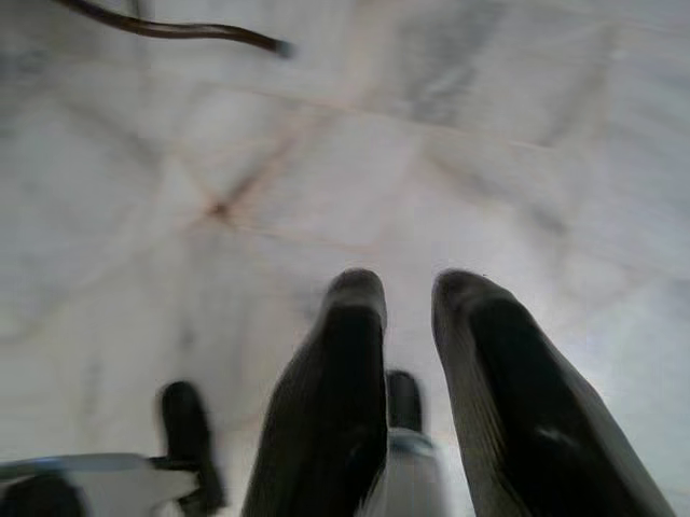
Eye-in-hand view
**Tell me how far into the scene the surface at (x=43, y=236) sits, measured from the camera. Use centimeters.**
about 81.1 cm

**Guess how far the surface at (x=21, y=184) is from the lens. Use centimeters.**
about 83.3 cm

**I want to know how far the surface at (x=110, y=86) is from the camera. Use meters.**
about 0.841 m

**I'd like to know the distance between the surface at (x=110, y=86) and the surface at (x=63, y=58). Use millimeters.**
about 127 mm

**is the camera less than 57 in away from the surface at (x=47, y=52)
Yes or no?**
yes

